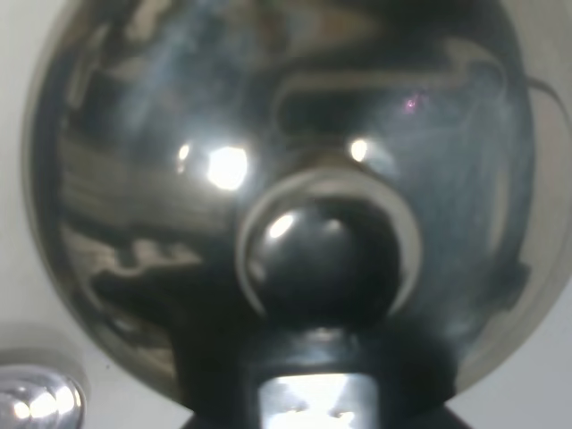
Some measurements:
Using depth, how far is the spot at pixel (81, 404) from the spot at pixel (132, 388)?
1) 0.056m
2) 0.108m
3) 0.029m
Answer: 3) 0.029m
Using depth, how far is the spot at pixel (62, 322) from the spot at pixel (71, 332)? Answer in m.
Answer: 0.009m.
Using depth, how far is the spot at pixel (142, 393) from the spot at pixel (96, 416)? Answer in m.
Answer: 0.026m.
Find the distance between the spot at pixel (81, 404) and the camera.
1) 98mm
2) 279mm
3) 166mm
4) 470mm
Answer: 2) 279mm
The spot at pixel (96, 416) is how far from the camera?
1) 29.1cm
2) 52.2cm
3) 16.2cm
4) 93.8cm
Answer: 1) 29.1cm
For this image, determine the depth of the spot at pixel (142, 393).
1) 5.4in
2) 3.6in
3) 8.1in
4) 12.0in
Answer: 4) 12.0in
